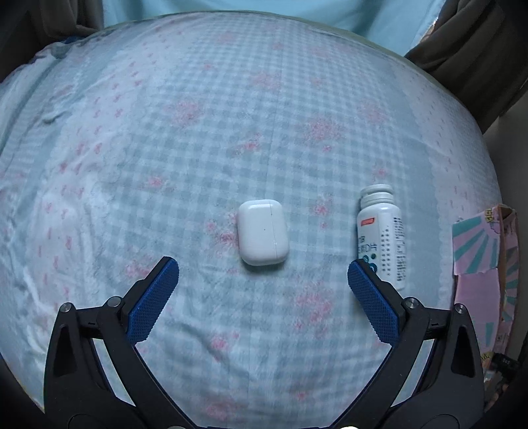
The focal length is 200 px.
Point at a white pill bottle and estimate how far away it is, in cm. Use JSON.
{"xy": [382, 234], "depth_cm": 16.5}
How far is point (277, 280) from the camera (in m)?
0.178
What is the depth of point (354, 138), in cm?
24.1
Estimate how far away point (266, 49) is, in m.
0.286
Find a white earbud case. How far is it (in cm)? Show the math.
Pixel: (262, 232)
Endpoints: (258, 200), (265, 265)
Apparent size = sqrt((265 - 258)**2 + (265 - 200)**2) = 65 px
True size ~ 5.8 cm
Depth = focal length * true size / apparent size = 200 * 5.8 / 65 = 17.8 cm
